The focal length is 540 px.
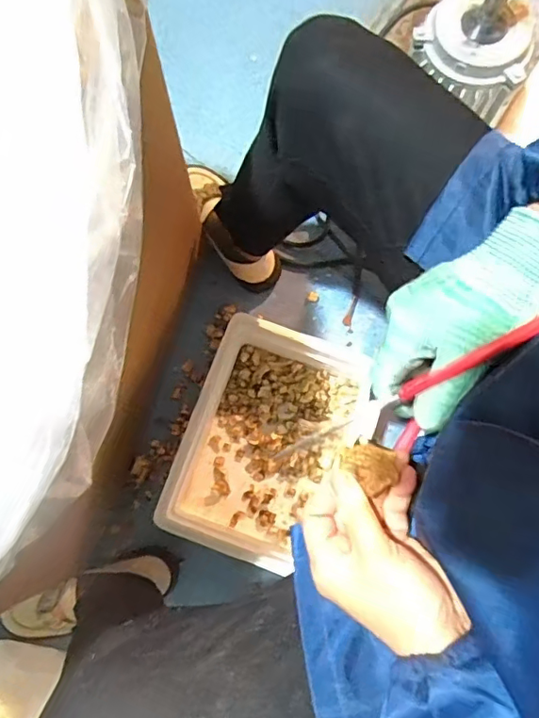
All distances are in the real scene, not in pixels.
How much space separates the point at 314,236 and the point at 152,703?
65.8cm

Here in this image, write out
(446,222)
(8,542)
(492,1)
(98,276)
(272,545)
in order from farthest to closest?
1. (272,545)
2. (492,1)
3. (446,222)
4. (98,276)
5. (8,542)

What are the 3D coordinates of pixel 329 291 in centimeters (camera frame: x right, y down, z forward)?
(9.3, -10.5, 83.4)

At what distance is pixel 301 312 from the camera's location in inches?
32.51

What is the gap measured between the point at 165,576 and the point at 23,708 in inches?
8.10

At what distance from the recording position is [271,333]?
71.5 centimetres

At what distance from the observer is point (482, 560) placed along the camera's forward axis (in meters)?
0.231

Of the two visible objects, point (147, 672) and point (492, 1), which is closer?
point (147, 672)

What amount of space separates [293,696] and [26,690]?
0.409 metres

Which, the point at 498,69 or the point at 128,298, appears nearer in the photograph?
the point at 128,298

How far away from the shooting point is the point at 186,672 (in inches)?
12.97

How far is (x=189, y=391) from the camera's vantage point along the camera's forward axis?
0.804 meters

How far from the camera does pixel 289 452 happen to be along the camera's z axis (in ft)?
2.528

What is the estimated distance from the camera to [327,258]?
0.831 m

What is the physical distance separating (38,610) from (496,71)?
867 millimetres

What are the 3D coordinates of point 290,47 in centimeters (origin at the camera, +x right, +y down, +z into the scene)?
(1.7, -24.2, 41.8)

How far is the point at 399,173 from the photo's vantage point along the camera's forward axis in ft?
1.366

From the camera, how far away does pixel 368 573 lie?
1.014ft

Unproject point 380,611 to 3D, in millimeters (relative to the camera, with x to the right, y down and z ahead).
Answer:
(62, 143, 303)

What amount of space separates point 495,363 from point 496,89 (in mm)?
516

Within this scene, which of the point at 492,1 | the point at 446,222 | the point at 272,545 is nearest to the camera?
the point at 446,222

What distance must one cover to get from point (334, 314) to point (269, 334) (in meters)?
0.154

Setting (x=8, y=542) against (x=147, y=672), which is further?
(x=147, y=672)
